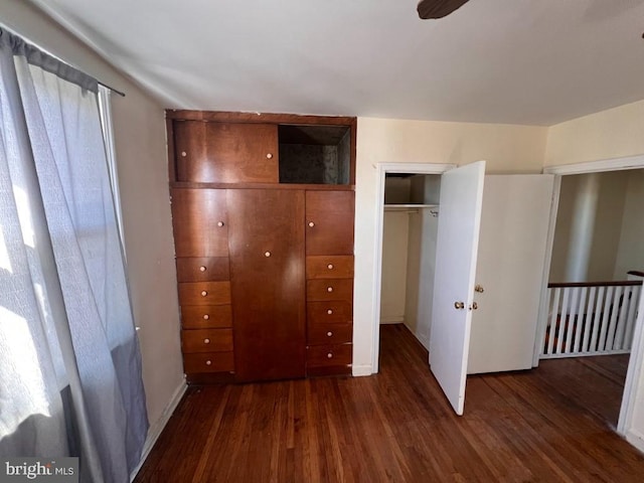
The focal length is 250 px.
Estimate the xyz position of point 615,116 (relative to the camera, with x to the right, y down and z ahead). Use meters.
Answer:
(2.09, -0.89, 1.80)

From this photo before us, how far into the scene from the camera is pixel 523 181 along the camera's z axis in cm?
216

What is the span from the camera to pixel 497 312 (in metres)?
2.32

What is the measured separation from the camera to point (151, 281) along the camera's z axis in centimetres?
172

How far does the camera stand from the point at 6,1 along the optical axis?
0.86m

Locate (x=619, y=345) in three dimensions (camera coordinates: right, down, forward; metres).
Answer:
(3.24, 1.13, 2.75)

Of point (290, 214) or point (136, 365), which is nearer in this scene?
point (136, 365)

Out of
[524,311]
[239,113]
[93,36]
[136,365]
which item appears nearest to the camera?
[93,36]

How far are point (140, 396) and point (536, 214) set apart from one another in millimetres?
3203

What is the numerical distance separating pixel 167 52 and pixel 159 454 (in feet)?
7.64

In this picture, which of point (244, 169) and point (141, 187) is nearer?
point (141, 187)

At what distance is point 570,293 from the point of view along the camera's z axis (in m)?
2.62

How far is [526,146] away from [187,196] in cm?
297

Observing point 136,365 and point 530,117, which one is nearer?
point 136,365

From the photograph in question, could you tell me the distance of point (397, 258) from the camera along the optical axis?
11.0ft

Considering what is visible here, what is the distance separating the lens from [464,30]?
1.03m

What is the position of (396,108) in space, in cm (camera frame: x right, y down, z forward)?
(56, -100, 189)

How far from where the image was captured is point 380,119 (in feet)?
6.97

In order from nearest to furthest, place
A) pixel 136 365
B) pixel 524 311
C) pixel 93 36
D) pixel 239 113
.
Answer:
pixel 93 36 → pixel 136 365 → pixel 239 113 → pixel 524 311

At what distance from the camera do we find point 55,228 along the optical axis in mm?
945

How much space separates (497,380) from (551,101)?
2315 mm

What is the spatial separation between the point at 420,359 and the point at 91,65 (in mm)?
3308

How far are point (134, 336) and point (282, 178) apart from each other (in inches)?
66.1
